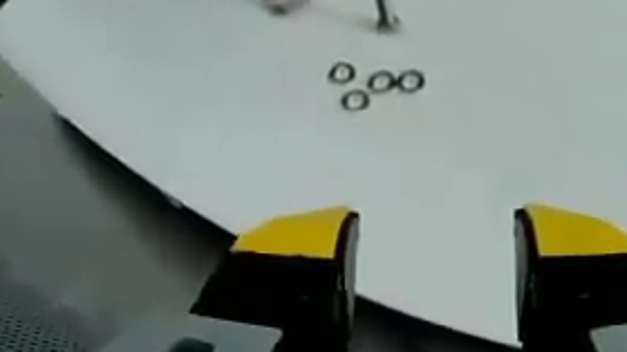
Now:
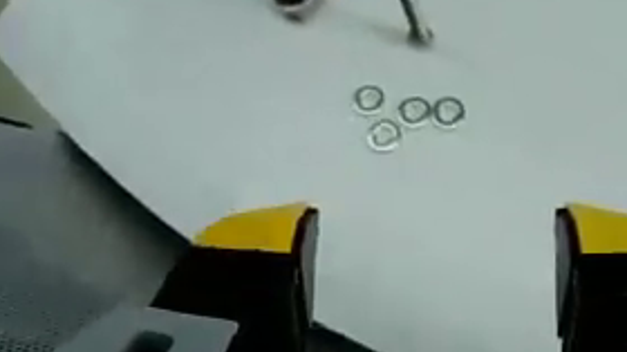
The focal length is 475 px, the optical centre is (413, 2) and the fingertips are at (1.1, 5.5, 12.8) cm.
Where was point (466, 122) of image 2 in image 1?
[427, 90]
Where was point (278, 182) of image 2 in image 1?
[259, 143]
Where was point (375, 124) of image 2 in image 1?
[347, 93]
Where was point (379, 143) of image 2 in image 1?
[350, 108]
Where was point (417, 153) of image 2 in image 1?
[385, 116]
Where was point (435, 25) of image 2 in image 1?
[402, 13]
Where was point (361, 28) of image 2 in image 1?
[338, 19]
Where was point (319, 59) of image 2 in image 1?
[298, 43]
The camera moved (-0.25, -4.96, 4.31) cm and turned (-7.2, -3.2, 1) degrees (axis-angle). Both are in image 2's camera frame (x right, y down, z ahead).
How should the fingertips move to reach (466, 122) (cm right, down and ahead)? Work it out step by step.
In image 1: (427, 90)
Lens distortion: small
Without the rotation = (427, 90) rotated by (7.2, 3.2, -1) degrees = (454, 29)
Parallax in y = 29 - 122 = -93 px
Pixels from centre = 29 - 2 = 27 px
Depth = (focal length * move down - pixels from centre * move ahead) / parallax = (475 * (-4.96) - 27 * 4.31) / (-93) = (-2356 - 116.37) / (-93) = -2472.37 / (-93) = 26.6 cm
Right of the camera ~ 3.1 cm
Down from the camera ~ 6.9 cm
Offset = (right, down, depth) - fingertips = (3.1, 6.9, 26.6) - (1.1, 5.5, 12.8) = (2.0, 1.4, 13.8) cm
Would closing now pinch that exact spot? no
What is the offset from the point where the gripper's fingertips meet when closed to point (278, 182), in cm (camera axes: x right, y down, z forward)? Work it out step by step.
In image 1: (259, 143)
Lens distortion: large, but it has little effect on this depth
Without the rotation = (259, 143) rotated by (7.2, 3.2, -1) degrees = (294, 81)
Parallax in y = 81 - 182 = -101 px
Pixels from centre = 81 - 2 = 79 px
Depth = (focal length * move down - pixels from centre * move ahead) / parallax = (475 * (-4.96) - 79 * 4.31) / (-101) = (-2356 - 340.49) / (-101) = -2696.49 / (-101) = 26.7 cm
Right of the camera ~ -8.2 cm
Down from the camera ~ 11.0 cm
Offset = (right, down, depth) - fingertips = (-8.2, 11.0, 26.7) - (1.1, 5.5, 12.8) = (-9.3, 5.5, 13.9) cm
Would closing now pinch that exact spot? no
